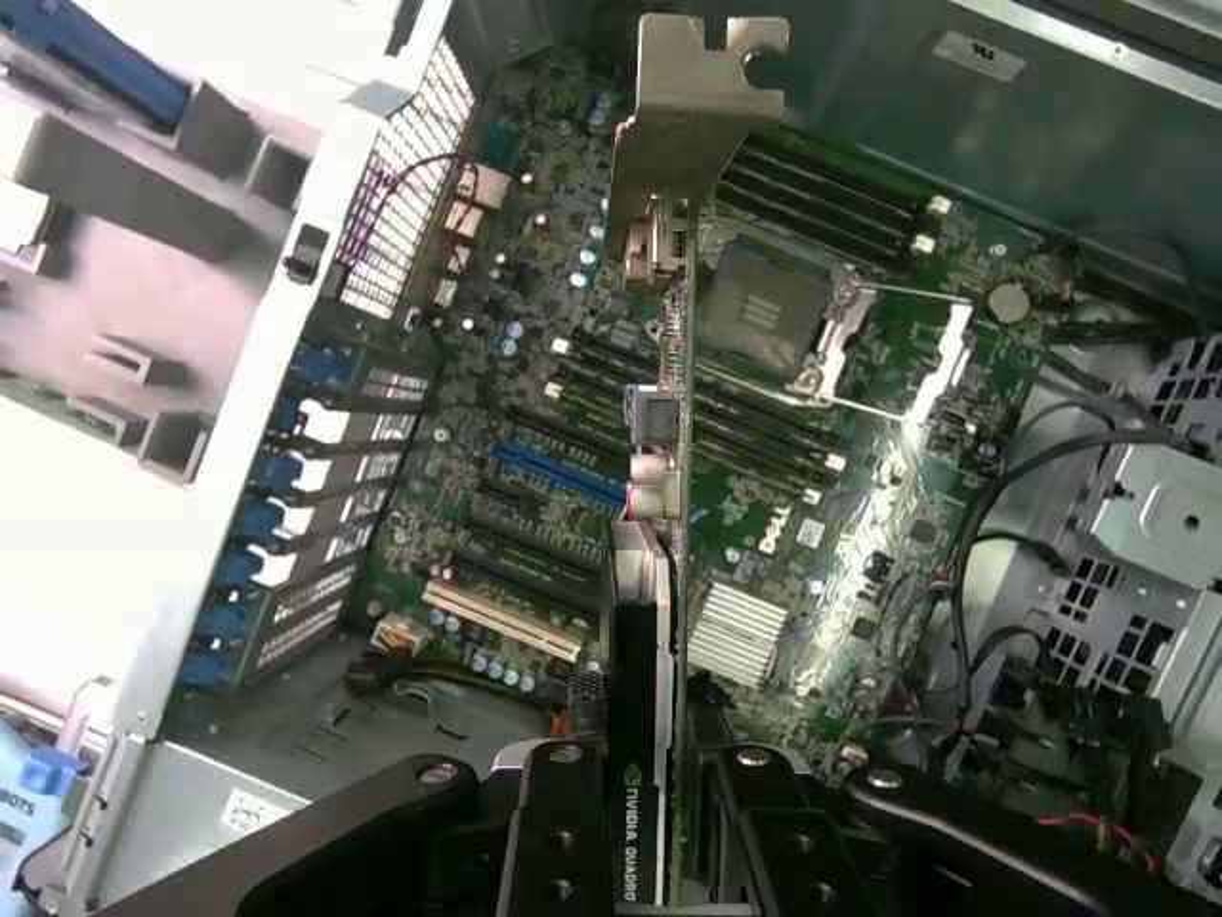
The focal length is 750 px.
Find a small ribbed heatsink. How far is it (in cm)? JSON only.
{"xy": [737, 631], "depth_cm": 38.9}
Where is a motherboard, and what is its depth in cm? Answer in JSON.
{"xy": [841, 478], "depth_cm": 38.5}
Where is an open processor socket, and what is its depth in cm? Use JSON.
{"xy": [776, 316], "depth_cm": 38.2}
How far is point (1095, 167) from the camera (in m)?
0.303
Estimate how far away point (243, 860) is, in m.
0.080
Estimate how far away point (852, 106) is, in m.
0.339
